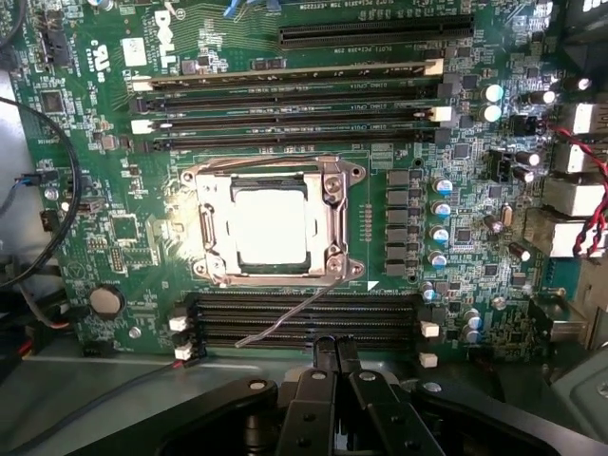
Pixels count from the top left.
farther from camera: the green motherboard at (123, 238) or the spot at (562, 372)?

the green motherboard at (123, 238)

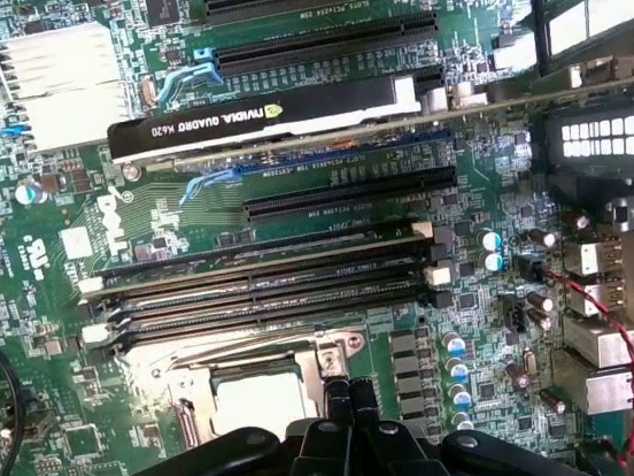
farther from camera: the black graphics card at (268, 117) or the finned silver heatsink at (61, 74)?

the finned silver heatsink

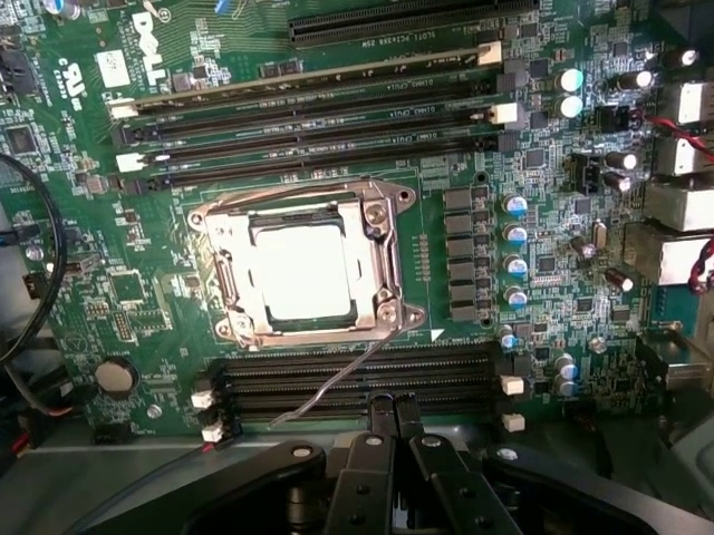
farther from camera: the spot at (430, 134) or the spot at (140, 379)?

the spot at (140, 379)

